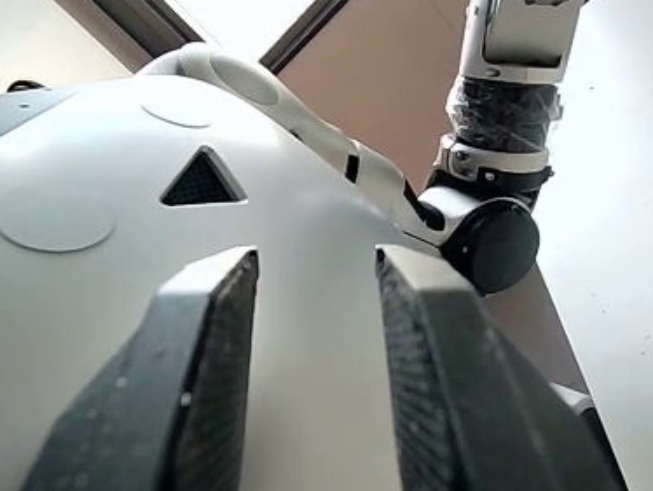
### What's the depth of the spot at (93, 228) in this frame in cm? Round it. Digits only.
13

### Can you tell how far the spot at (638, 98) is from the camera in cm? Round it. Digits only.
50

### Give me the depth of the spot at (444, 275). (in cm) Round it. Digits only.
8

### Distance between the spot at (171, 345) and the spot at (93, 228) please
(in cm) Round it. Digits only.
7

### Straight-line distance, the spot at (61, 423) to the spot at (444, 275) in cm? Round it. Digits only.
6

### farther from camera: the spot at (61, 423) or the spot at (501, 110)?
spot at (501, 110)

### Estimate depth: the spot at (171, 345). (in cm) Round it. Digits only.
7

